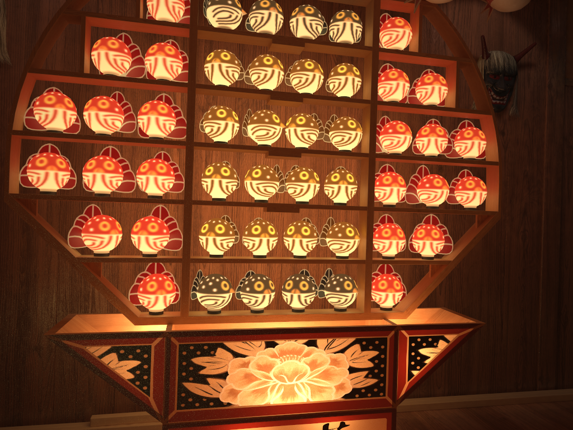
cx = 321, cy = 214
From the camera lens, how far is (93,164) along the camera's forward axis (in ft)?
5.84

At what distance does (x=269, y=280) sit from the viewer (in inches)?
77.7

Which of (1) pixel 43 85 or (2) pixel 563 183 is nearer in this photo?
(1) pixel 43 85

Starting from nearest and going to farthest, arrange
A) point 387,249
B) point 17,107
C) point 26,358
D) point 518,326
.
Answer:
point 17,107
point 387,249
point 26,358
point 518,326

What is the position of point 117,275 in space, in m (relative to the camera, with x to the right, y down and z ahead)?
(-0.98, 0.29, 2.39)

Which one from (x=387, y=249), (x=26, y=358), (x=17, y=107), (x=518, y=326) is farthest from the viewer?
(x=518, y=326)

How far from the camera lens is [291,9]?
2593 millimetres

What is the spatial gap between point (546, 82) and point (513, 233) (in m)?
0.93

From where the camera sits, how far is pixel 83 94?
7.69 feet

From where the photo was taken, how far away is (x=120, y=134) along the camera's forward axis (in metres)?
2.39

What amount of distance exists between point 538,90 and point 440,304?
1.41 meters

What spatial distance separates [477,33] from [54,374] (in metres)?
2.86

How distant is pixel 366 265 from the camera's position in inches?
80.4

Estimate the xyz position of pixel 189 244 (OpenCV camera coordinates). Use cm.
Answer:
(-50, 11, 187)

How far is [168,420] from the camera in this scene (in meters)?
1.73

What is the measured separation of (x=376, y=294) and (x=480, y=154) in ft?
2.57

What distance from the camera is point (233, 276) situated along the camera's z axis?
8.29 feet

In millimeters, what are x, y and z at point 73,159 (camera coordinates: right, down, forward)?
(-1172, -260, 2337)

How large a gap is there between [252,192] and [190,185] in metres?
0.24

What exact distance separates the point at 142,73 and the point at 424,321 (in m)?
1.63

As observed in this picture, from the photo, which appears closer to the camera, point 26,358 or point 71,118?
point 71,118

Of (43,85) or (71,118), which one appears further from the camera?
(43,85)

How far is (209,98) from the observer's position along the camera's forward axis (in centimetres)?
249
